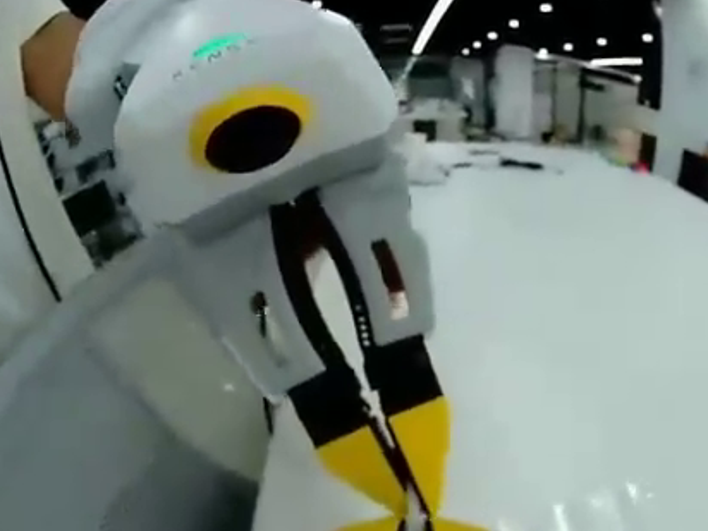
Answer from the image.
The range from the camera to the spot at pixel 504,401 is 0.246 metres.
The z-distance from the camera to the spot at pixel 571,440 is 0.200 metres.
Measured from the camera, the spot at pixel 487,346 is 0.307 metres away.
Of the spot at pixel 629,250 and the spot at pixel 586,530, the more remote from the camera is the spot at pixel 629,250.
The range from the camera to the spot at pixel 456,212 is 0.647 metres.
